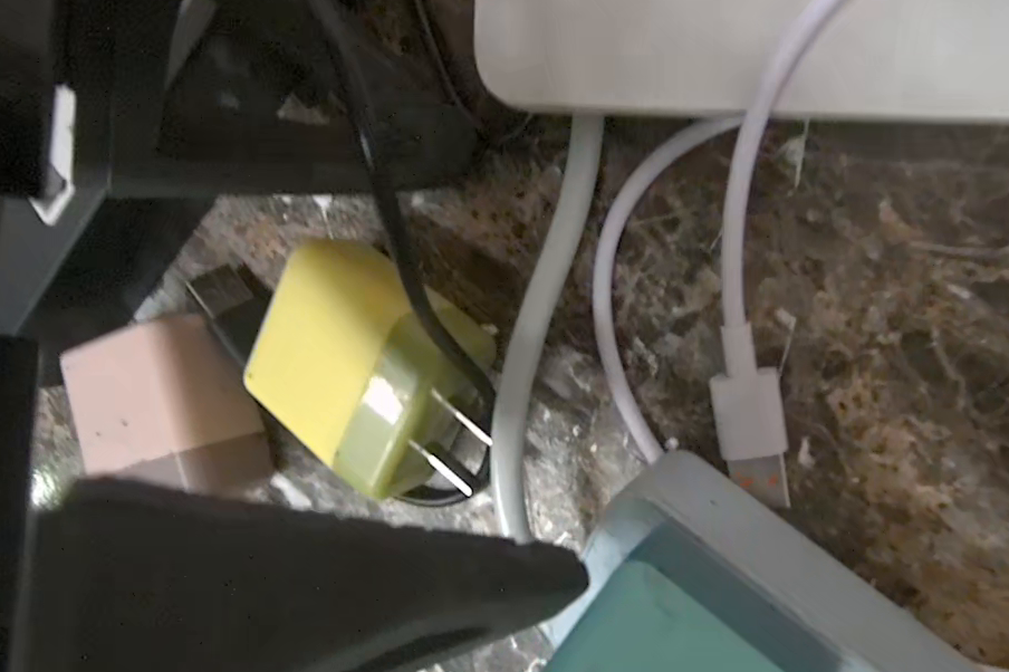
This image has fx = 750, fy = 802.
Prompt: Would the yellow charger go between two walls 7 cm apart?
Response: yes

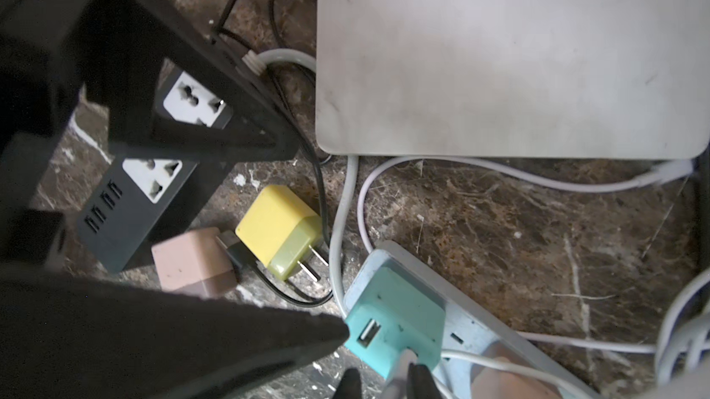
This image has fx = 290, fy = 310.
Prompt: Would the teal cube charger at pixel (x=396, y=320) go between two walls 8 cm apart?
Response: yes

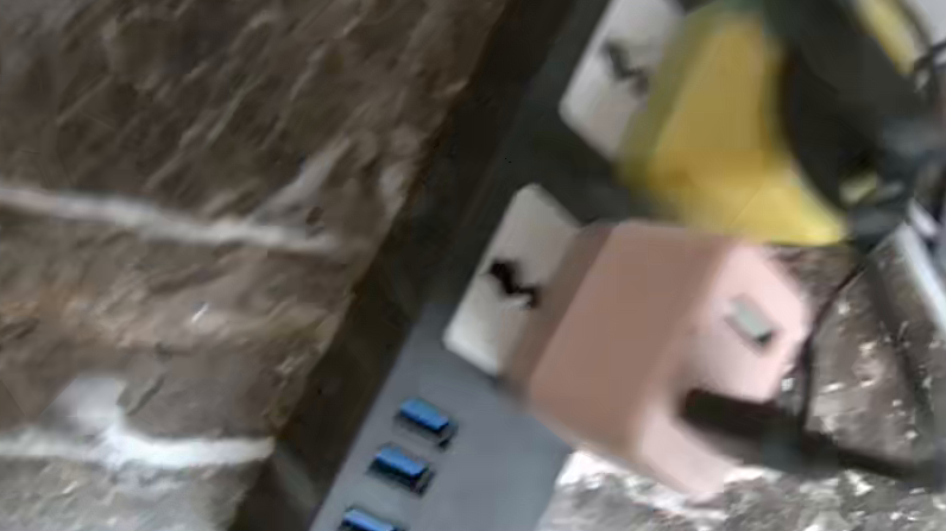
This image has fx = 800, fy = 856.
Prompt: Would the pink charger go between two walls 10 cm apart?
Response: yes

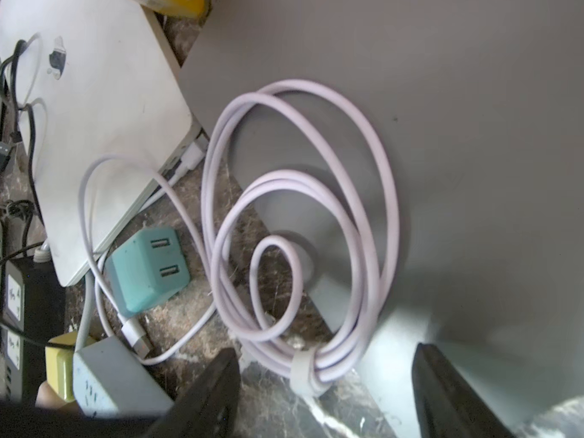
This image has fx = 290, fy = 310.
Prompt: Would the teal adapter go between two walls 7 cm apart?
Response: yes

